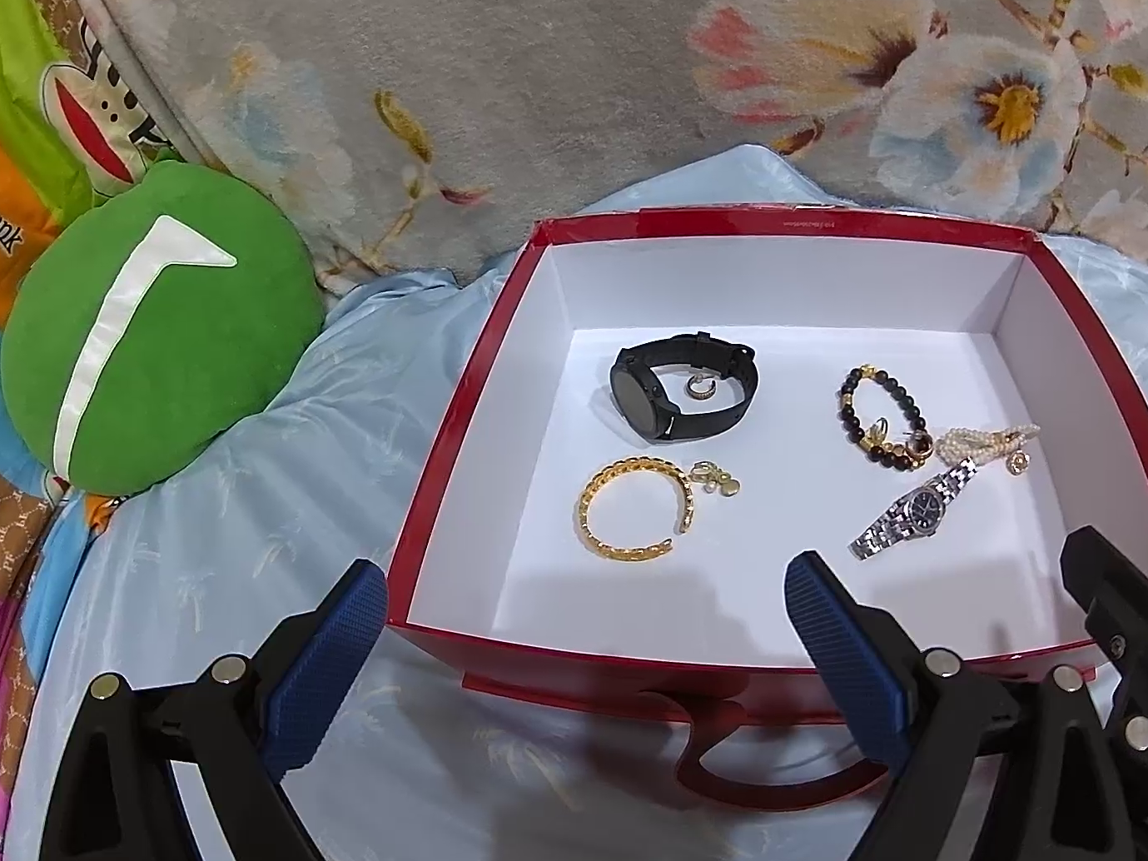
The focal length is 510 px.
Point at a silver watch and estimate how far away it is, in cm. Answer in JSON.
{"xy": [916, 515], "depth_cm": 21.5}
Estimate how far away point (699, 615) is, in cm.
21.7
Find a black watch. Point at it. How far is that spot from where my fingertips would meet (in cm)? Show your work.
Where the fingertips would meet: at (580, 545), depth ≈ 13.1 cm
Black watch: at (644, 402), depth ≈ 26.6 cm
Ahead = object depth - fingertip depth = 26.6 - 13.1 = 13.5 cm
Right of the fingertips ≈ 3.3 cm
Down from the fingertips ≈ -3.9 cm
Distance = √(ahead² + right² + down²) = √(13.5² + 3.3² + (-3.9)²) = 14.4 cm
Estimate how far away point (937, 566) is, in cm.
20.0
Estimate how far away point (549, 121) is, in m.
0.33
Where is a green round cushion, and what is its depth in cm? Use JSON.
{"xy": [172, 308], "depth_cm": 33.3}
